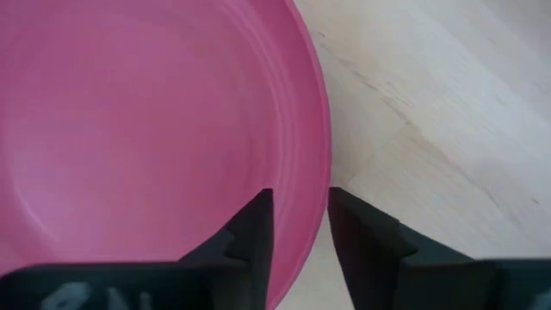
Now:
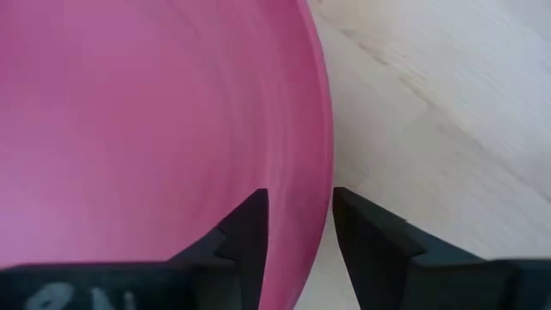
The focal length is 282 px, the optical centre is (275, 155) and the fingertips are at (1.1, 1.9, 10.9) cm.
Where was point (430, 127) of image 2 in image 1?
[407, 139]
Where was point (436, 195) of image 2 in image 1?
[409, 192]
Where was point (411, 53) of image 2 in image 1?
[394, 81]
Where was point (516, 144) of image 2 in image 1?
[469, 153]
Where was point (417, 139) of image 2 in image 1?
[396, 149]
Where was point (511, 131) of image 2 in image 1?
[467, 144]
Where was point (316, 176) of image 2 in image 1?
[317, 175]
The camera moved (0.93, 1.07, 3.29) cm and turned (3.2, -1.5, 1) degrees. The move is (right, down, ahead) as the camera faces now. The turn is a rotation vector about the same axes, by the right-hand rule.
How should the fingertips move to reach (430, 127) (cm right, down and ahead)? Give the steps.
Same point in image 1: (407, 139)
Lens distortion: small
Without the rotation = (407, 139) rotated by (-3.2, 1.5, -1) degrees = (416, 152)
Disparity in y = 152 − 127 = 25 px
Pixels from centre = 152 − 155 = -3 px
Depth = (focal length × move down − pixels from centre × move ahead) / disparity = (282 × 1.07 − (-3) × 3.29) / 25 = (301.74 − (-9.87)) / 25 = 311.61 / 25 = 12.5 cm
Right of the camera = (x − centre x) × depth / focal length = (430 − 275) × 12.5 / 282 = 6.9 cm
Down from the camera = (y − centre y) × depth / focal length = (127 − 155) × 12.5 / 282 = -1.2 cm
From the fingertips = (right, down, depth) − fingertips = (6.9, -1.2, 12.5) − (1.1, 1.9, 10.9) = (5.8, -3.1, 1.6) cm
If I closed now, would that point be between the fingertips? no
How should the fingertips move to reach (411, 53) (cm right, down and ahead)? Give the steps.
Same point in image 1: (394, 81)
Lens distortion: small
Without the rotation = (394, 81) rotated by (-3.2, 1.5, -1) degrees = (400, 95)
Disparity in y = 95 − 53 = 42 px
Pixels from centre = 95 − 155 = -60 px
Depth = (focal length × move down − pixels from centre × move ahead) / disparity = (282 × 1.07 − (-60) × 3.29) / 42 = (301.74 − (-197.4)) / 42 = 499.14 / 42 = 11.9 cm
Right of the camera = (x − centre x) × depth / focal length = (411 − 275) × 11.9 / 282 = 5.7 cm
Down from the camera = (y − centre y) × depth / focal length = (53 − 155) × 11.9 / 282 = -4.3 cm
From the fingertips = (right, down, depth) − fingertips = (5.7, -4.3, 11.9) − (1.1, 1.9, 10.9) = (4.6, -6.2, 1.0) cm
If I closed now, would that point be between the fingertips? no
